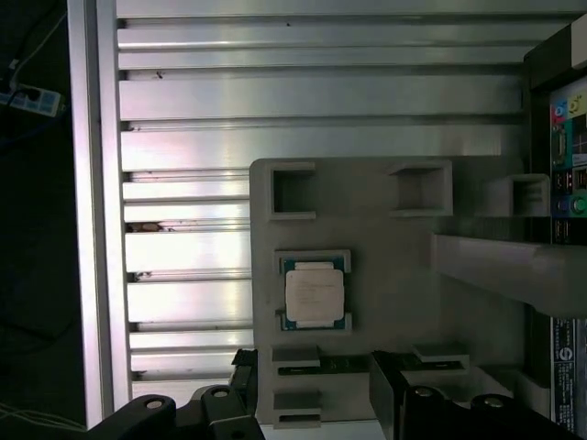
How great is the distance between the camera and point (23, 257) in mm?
1089

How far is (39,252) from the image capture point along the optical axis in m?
1.091

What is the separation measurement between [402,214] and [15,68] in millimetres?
1299

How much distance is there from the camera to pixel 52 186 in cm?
108.2

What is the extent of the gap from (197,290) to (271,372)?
0.087 m

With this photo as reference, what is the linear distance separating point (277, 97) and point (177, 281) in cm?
16.6

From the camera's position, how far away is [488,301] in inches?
11.32

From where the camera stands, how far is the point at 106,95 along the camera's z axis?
0.281 metres

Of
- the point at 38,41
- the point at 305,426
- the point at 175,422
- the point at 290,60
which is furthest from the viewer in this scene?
the point at 38,41

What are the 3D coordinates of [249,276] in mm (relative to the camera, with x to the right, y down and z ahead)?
(-34, 41, 288)

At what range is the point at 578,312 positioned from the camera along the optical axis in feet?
0.483

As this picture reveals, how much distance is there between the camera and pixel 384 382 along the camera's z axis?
0.123 meters

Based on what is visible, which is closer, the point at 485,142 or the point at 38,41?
the point at 485,142

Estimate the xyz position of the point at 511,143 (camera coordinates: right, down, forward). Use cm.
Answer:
(17.6, -6.5, 29.0)

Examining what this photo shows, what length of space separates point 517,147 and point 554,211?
0.058 meters

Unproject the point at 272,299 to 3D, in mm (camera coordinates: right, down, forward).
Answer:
(-16, 58, 281)

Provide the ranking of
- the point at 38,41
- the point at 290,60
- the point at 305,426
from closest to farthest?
1. the point at 305,426
2. the point at 290,60
3. the point at 38,41

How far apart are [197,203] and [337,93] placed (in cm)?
14.0

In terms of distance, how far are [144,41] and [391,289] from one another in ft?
0.898

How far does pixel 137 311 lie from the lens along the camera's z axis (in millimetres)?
287

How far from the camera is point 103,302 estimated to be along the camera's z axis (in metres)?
0.288

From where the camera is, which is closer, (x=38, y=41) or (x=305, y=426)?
(x=305, y=426)
